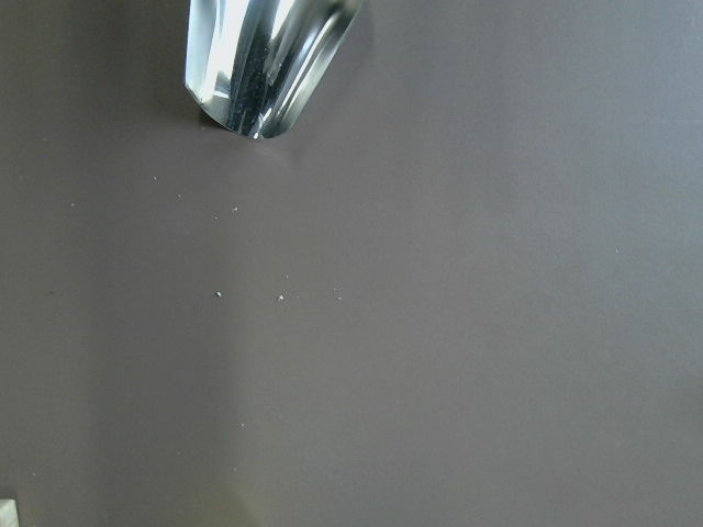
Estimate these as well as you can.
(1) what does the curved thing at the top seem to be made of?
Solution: shiny metal
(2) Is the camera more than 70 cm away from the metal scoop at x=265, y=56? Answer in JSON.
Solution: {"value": false}
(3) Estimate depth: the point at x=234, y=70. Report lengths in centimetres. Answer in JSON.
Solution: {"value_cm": 29.8}
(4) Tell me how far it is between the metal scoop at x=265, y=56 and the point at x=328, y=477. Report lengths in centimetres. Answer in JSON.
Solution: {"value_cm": 27.0}
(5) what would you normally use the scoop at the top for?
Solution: it's normally used for picking up and pouring loose stuff like grains or powder.
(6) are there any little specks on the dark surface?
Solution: yes, there are a few tiny pale specks scattered on it.
